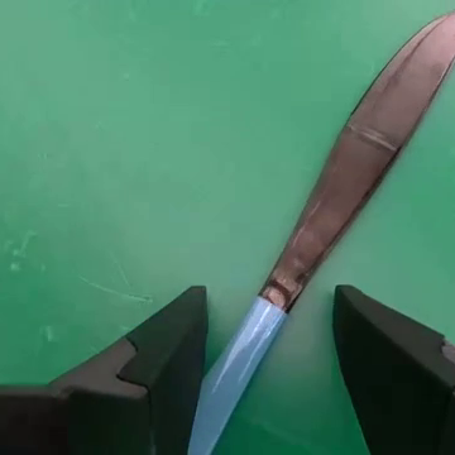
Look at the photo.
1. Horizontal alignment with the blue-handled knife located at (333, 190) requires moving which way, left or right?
I'm going with right.
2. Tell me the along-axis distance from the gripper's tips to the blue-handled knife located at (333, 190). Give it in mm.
The blue-handled knife located at (333, 190) is 7 mm ahead.
